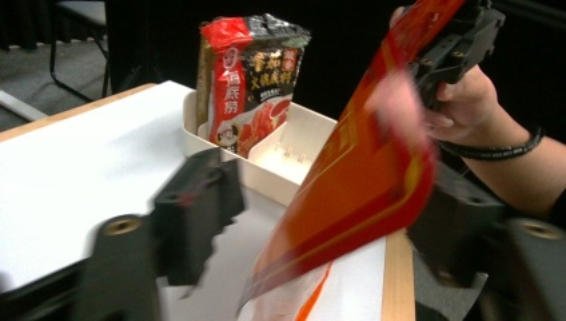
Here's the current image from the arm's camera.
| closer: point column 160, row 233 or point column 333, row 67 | Point column 160, row 233 |
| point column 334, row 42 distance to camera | 104.6 centimeters |
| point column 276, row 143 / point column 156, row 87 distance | 29.4 centimeters |
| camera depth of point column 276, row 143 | 49.0 centimeters |
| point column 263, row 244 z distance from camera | 34.2 centimeters |
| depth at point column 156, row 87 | 59.1 centimeters |
